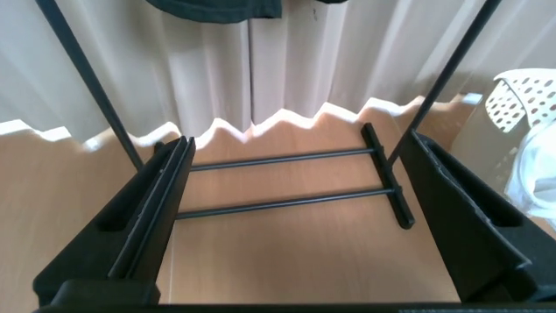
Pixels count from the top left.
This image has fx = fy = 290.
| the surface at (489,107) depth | 77.1 cm |
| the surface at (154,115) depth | 101.4 cm |
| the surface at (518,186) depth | 65.4 cm |
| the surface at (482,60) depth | 102.0 cm |
